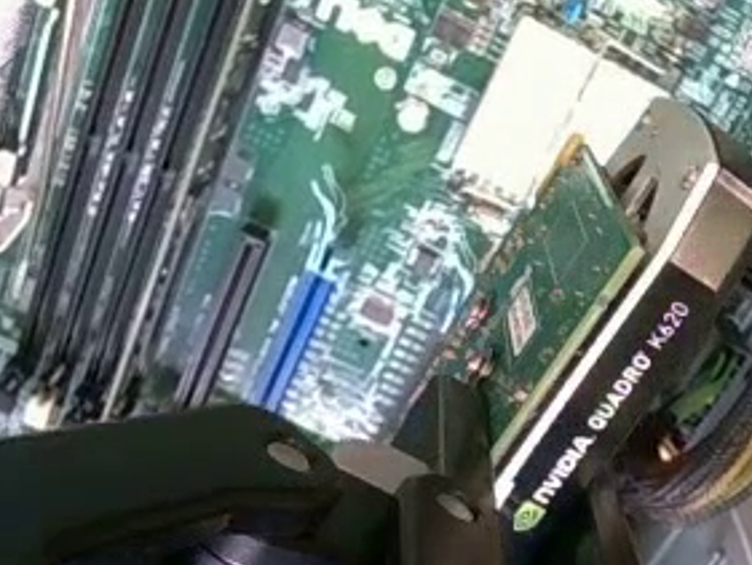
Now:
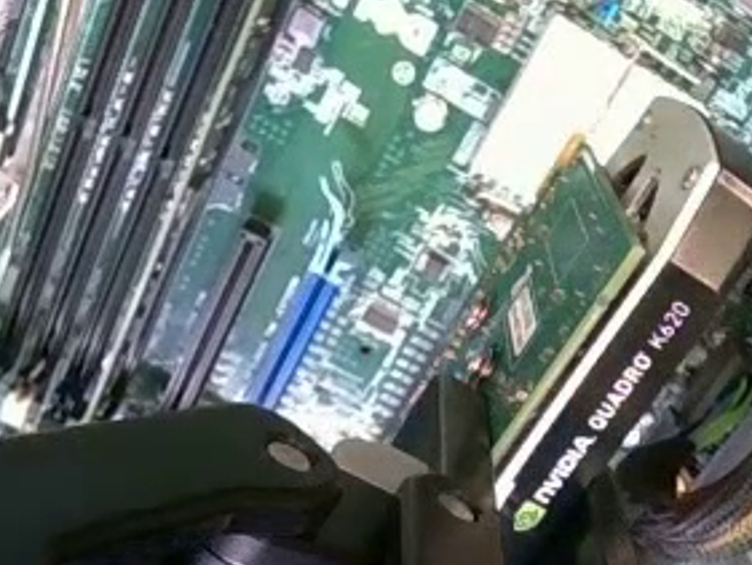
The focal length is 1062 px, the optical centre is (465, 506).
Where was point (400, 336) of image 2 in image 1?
[395, 327]
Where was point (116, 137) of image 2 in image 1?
[120, 153]
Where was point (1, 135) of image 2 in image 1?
[14, 155]
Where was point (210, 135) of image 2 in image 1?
[206, 145]
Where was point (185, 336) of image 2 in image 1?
[194, 336]
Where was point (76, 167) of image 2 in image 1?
[84, 182]
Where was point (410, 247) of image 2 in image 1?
[401, 243]
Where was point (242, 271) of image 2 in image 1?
[243, 273]
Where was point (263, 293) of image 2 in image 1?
[265, 293]
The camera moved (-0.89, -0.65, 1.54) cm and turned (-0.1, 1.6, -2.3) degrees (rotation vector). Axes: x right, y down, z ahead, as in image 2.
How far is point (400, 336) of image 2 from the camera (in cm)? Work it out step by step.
In image 1: (395, 327)
Lens distortion: small
Corrected for the turn = (395, 327) rotated by (0.1, -1.6, 2.3) degrees = (372, 321)
Disparity in x = 372 − 400 = -28 px
Pixels from centre = 372 − 465 = -93 px
Depth = (focal length × move right − pixels from centre × move ahead) ÷ disparity = (1062 × (-0.89) − (-93) × 1.54) ÷ (-28) = (-945.18 − (-143.22)) ÷ (-28) = -801.96 ÷ (-28) = 28.6 cm
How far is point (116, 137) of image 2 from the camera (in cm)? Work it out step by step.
In image 1: (120, 153)
Lens distortion: small
Corrected for the turn = (120, 153) rotated by (0.1, -1.6, 2.3) degrees = (101, 133)
Disparity in x = 101 − 116 = -15 px
Pixels from centre = 101 − 465 = -364 px
Depth = (focal length × move right − pixels from centre × move ahead) ÷ disparity = (1062 × (-0.89) − (-364) × 1.54) ÷ (-15) = (-945.18 − (-560.56)) ÷ (-15) = -384.62 ÷ (-15) = 25.6 cm
